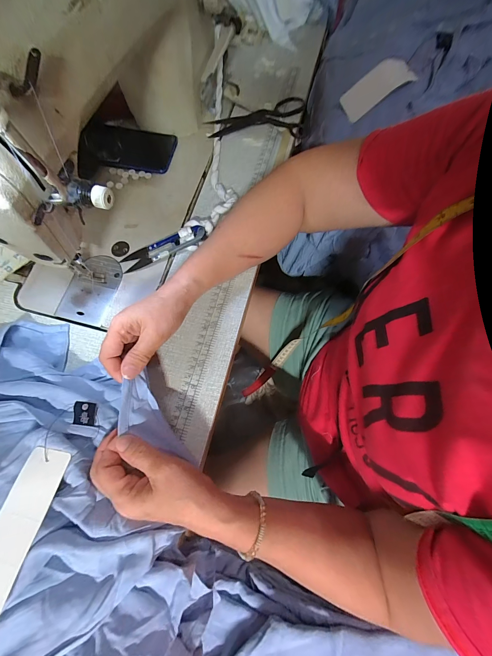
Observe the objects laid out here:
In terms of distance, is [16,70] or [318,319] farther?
[318,319]

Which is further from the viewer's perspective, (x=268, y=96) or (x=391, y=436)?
(x=268, y=96)

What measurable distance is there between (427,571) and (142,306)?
1.082 ft

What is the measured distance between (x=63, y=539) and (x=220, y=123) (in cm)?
57.4

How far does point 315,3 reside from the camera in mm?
592

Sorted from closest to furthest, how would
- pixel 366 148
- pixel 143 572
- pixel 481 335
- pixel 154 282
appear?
pixel 481 335 < pixel 143 572 < pixel 366 148 < pixel 154 282

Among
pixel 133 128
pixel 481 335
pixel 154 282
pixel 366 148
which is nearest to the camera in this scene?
pixel 481 335

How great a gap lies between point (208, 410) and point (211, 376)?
0.125ft

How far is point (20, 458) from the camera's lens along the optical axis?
0.870 ft

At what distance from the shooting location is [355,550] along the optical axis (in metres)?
0.273

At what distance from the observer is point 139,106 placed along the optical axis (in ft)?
1.339

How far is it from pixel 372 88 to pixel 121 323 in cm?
53.7

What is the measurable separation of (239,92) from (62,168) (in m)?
0.410

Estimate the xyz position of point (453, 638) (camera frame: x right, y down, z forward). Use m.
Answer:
(0.146, 0.219, 0.199)

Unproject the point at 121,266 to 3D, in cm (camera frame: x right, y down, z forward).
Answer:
(-16.7, -8.3, 37.8)

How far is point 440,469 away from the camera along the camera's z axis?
0.657 feet

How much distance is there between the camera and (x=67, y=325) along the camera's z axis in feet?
1.148

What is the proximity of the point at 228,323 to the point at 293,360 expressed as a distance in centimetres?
21.0

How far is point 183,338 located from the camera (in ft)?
1.145

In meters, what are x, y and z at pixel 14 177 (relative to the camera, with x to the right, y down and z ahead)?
(-0.165, -0.108, 0.201)

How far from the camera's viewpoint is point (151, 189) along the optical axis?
42.3 cm

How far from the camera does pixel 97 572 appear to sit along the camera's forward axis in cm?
24.3
